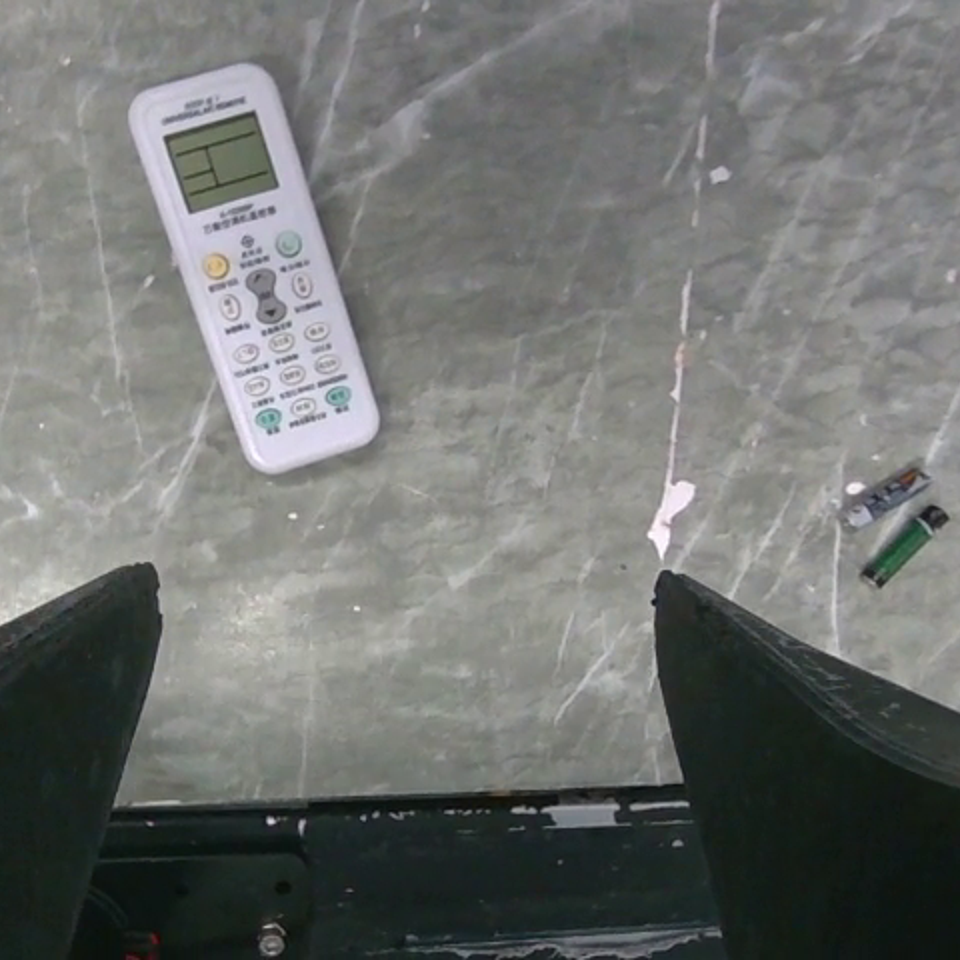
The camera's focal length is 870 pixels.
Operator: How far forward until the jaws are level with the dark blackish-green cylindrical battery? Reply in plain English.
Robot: Close to 5.2 inches.
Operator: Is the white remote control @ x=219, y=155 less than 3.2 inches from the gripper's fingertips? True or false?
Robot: false
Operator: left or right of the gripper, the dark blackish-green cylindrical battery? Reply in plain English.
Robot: right
